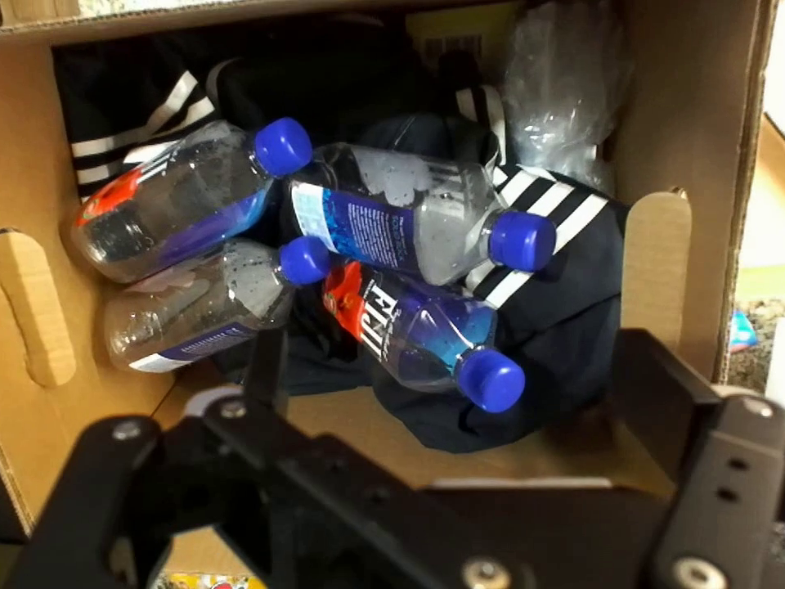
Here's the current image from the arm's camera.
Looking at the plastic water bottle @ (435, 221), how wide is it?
approximately 2.6 inches

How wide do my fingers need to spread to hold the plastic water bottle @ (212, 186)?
approximately 2.6 inches

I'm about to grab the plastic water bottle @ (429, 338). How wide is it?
approximately 2.4 inches

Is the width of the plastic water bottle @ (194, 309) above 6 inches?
no

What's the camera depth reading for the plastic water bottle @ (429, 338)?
approximately 13.5 inches

